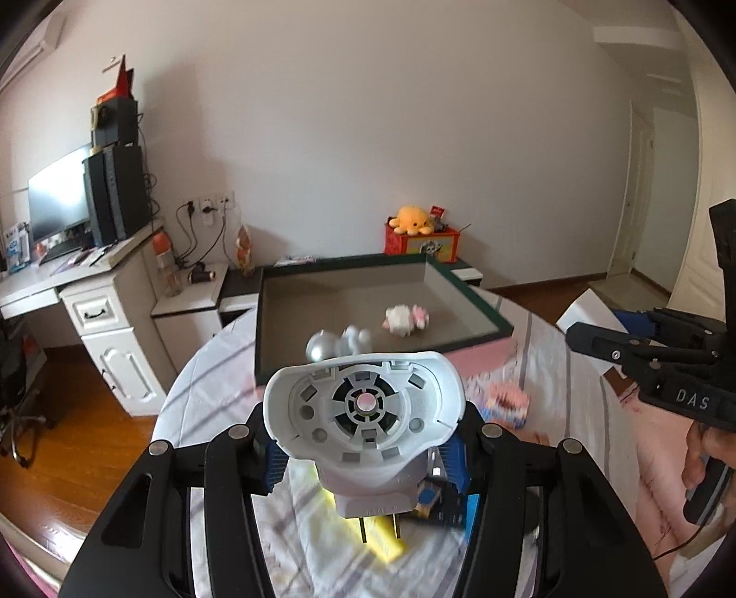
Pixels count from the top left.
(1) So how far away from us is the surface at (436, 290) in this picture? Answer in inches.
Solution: 18.4 in
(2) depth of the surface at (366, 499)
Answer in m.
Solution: 0.084 m
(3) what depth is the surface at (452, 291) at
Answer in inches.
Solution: 16.5 in
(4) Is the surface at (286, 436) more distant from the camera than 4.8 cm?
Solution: Yes
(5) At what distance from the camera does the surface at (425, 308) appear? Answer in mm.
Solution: 429 mm
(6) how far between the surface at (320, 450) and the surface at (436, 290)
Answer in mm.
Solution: 415 mm
